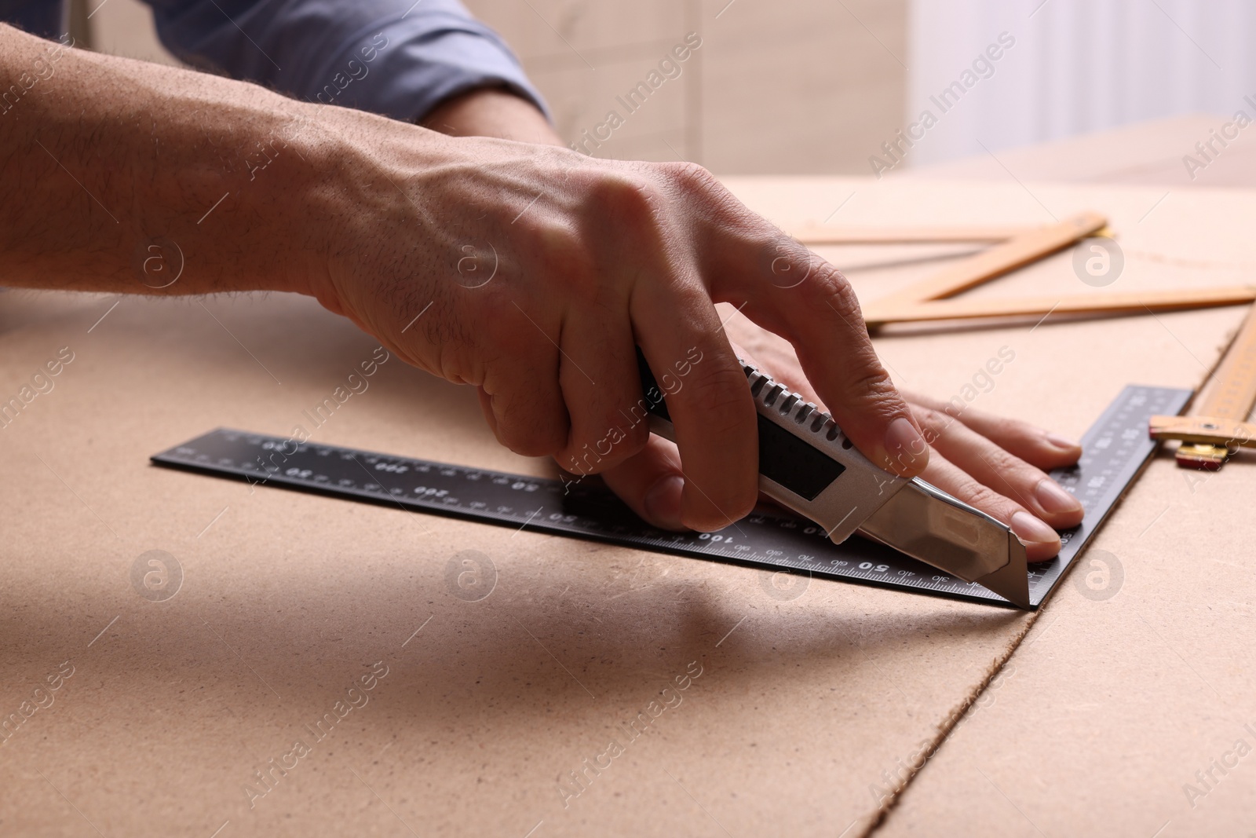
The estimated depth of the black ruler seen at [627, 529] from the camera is 46.1 cm.
